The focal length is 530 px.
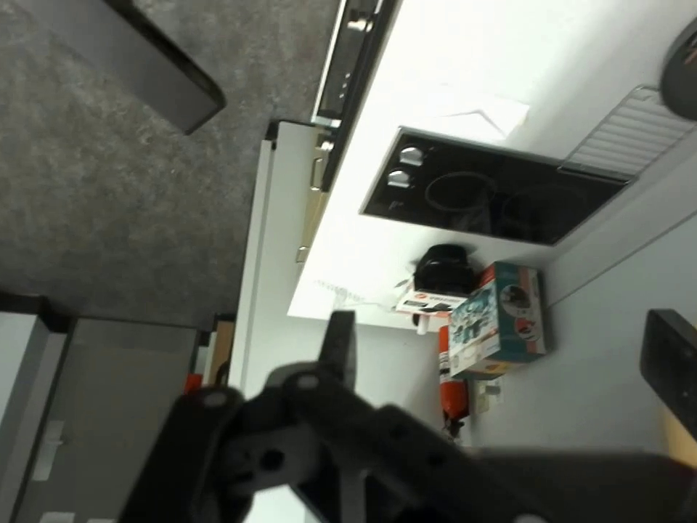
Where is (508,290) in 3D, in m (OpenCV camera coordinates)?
(0.414, 0.076, 1.346)

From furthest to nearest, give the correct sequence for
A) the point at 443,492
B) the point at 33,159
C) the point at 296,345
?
the point at 33,159 → the point at 296,345 → the point at 443,492

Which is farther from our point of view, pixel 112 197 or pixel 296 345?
pixel 112 197

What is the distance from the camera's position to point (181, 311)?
449.6cm

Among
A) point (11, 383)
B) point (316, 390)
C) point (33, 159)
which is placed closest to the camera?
point (316, 390)

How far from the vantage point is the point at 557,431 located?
1.241m

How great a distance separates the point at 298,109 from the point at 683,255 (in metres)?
1.680

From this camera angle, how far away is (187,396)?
4.36 inches

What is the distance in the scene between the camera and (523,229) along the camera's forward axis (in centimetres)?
124.8

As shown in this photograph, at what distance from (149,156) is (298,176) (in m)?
0.858

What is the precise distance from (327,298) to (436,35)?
3.439 feet

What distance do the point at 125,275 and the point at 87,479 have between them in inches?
63.95

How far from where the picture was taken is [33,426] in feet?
14.155

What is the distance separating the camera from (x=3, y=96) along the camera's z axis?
225.4 centimetres

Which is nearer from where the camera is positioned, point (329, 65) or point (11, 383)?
point (329, 65)

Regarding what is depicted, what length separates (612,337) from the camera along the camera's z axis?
1096 millimetres

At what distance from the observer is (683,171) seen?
961mm

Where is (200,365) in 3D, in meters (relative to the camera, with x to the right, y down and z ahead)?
(-1.269, 0.892, 4.709)

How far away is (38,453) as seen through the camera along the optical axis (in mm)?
4264

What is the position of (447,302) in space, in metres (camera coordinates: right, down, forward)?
(0.287, 0.118, 1.518)

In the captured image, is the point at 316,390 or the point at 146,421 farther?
the point at 146,421

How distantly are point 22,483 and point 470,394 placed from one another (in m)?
3.908

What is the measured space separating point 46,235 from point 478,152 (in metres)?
3.170
